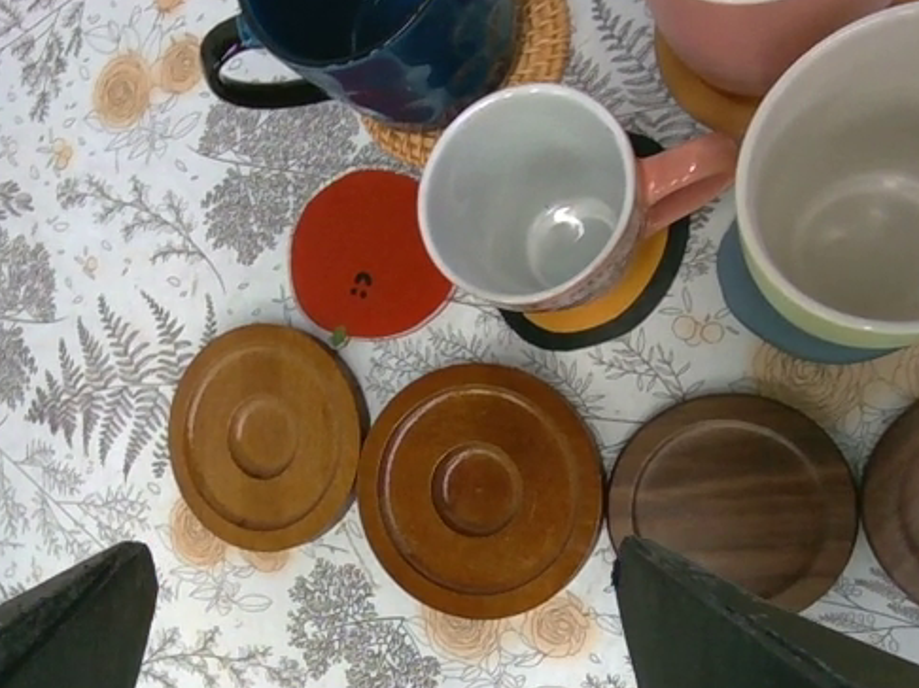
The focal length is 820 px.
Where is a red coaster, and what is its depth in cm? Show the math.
Position in the image: (364, 256)
Endpoints: (335, 179), (387, 337)
Size in the image = √((387 - 335)² + (337 - 179)²) = 166 px
Physical size ≈ 7.9 cm
Distance = focal length × physical size / size in the image = 820 × 7.9 / 166 = 39.0 cm
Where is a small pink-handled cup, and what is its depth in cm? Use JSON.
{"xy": [534, 195], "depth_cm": 31.9}
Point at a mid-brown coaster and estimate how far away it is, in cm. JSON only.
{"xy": [263, 435], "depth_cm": 40.0}
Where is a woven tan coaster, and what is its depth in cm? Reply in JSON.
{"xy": [524, 48], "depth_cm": 33.7}
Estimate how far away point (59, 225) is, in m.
0.46
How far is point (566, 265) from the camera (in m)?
0.34
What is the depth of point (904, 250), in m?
0.28
